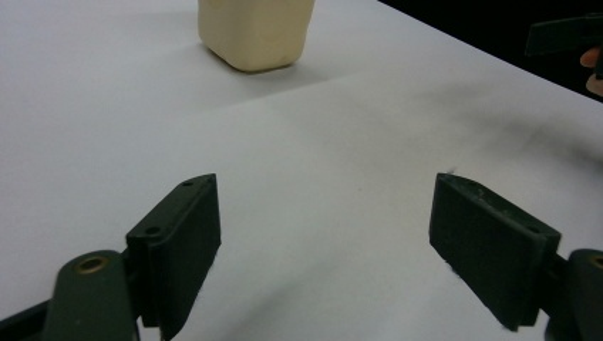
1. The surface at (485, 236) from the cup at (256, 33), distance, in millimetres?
229 mm
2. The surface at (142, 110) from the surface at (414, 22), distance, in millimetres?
533 mm
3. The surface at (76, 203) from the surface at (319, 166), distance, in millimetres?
138 mm
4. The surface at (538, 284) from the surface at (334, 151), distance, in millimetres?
168 mm
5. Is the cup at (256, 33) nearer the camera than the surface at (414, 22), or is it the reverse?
the cup at (256, 33)
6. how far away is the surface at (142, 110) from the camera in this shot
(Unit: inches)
8.4 in
